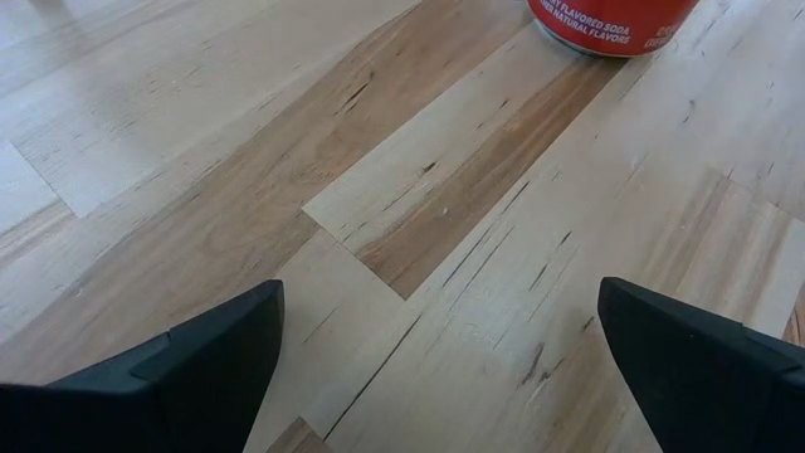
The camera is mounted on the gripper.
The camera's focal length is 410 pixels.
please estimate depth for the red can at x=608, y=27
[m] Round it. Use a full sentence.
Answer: Measured from the camera, the red can at x=608, y=27 is 0.16 m away.
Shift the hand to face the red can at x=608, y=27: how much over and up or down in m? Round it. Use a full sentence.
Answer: Relative to where the gripper currently aims, the red can at x=608, y=27 lies 0.07 m to the right and 0.08 m up.
